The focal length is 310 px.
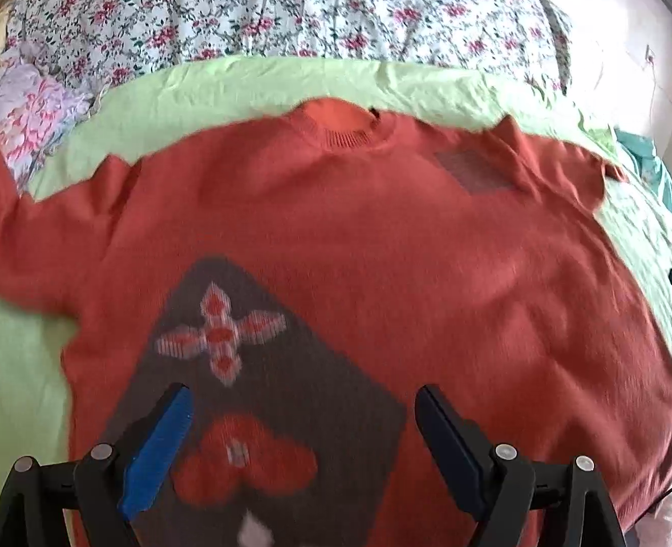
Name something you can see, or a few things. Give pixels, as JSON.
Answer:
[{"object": "pastel floral cloth", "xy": [31, 112]}]

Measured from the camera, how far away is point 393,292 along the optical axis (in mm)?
216

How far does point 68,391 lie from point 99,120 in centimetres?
45.5

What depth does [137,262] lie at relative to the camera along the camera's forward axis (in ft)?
0.652

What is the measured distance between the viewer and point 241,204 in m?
0.261

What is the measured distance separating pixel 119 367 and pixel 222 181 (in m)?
0.194

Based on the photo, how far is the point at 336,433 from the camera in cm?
15.3

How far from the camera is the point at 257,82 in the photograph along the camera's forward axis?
17.42 inches

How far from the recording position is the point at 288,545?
0.107 m

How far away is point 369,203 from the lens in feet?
0.896

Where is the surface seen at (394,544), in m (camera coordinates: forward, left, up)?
(0.111, -0.034, -0.133)

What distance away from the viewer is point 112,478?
0.050 metres

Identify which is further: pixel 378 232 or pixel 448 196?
pixel 448 196

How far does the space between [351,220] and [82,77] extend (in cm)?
62.8

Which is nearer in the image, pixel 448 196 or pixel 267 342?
pixel 267 342

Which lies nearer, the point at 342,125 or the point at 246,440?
the point at 246,440

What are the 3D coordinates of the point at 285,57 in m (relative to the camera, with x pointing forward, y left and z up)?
(0.480, 0.081, 0.407)

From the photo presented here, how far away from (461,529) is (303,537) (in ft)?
0.281
